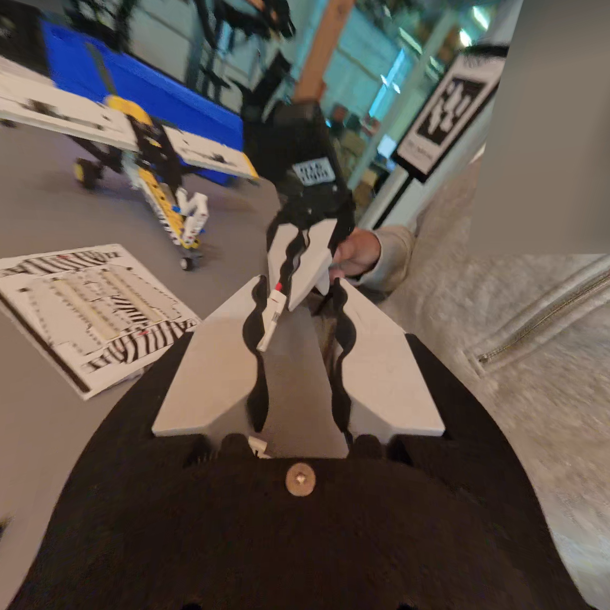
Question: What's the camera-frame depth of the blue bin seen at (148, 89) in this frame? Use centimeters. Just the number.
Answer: 40.3

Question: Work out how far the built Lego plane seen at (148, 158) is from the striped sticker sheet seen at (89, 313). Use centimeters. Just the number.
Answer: 17.7

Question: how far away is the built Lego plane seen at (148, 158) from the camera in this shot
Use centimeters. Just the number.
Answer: 27.0

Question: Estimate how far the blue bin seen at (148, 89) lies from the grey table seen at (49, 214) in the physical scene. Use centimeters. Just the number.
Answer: 29.0

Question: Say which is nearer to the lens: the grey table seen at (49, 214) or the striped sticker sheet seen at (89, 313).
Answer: striped sticker sheet

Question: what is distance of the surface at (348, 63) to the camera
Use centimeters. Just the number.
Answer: 441.4

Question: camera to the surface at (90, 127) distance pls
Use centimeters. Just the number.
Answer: 23.6

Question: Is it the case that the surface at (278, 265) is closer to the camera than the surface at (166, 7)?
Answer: yes

